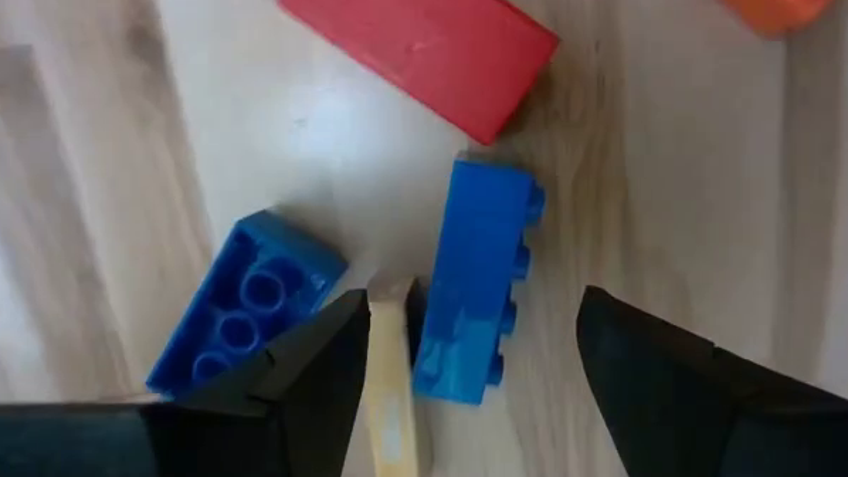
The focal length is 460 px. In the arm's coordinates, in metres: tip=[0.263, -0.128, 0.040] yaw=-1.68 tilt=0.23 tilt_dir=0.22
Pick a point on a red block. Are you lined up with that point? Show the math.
Red block: pixel (416, 46)
Spot straight below the gripper: (470, 304)
Gap right in the image ≈ -0.013 m
Gap up in the image ≈ 0.062 m
Image right, in the arm's axes = (cos(yaw), sin(yaw)) = (cos(-1.68), sin(-1.68)) = (-0.109, -0.994)
Image up, in the arm's axes = (-sin(yaw), cos(yaw)) = (0.994, -0.109)
Move = gap right · image right + gap up · image up = -0.013 · (-0.109, -0.994) + 0.062 · (0.994, -0.109) = (0.063, 0.006) m
Target = tip + move = (0.263, -0.128) + (0.063, 0.006) = (0.326, -0.122) m
Length of the move = √(0.063² + 0.006²) = 0.063 m
Lined up (within 0.02 m)? 0.063 ≥ 0.02, so no
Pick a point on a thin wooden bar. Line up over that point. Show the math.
Thin wooden bar: pixel (390, 384)
Spot straight below the gripper: (470, 304)
Gap right in the image ≈ -0.023 m
Gap up in the image ≈ -0.027 m
Image right, in the arm's axes = (cos(yaw), sin(yaw)) = (cos(-1.68), sin(-1.68)) = (-0.109, -0.994)
Image up, in the arm's axes = (-sin(yaw), cos(yaw)) = (0.994, -0.109)
Move = gap right · image right + gap up · image up = -0.023 · (-0.109, -0.994) + (-0.027) · (0.994, -0.109) = (-0.024, 0.026) m
Target = tip + move = (0.263, -0.128) + (-0.024, 0.026) = (0.239, -0.102) m
Length of the move = √((-0.024)² + 0.026²) = 0.035 m
Already lined up (within 0.02 m)? 0.035 ≥ 0.02, so no
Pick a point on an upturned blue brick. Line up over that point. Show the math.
Upturned blue brick: pixel (248, 321)
Spot straight below the gripper: (470, 304)
Gap right in the image ≈ -0.064 m
Gap up in the image ≈ -0.009 m
Image right, in the arm's axes = (cos(yaw), sin(yaw)) = (cos(-1.68), sin(-1.68)) = (-0.109, -0.994)
Image up, in the arm's axes = (-sin(yaw), cos(yaw)) = (0.994, -0.109)
Move = gap right · image right + gap up · image up = -0.064 · (-0.109, -0.994) + (-0.009) · (0.994, -0.109) = (-0.002, 0.065) m
Target = tip + move = (0.263, -0.128) + (-0.002, 0.065) = (0.261, -0.063) m
Length of the move = √((-0.002)² + 0.065²) = 0.065 m
Already lined up (within 0.02 m)? 0.065 ≥ 0.02, so no
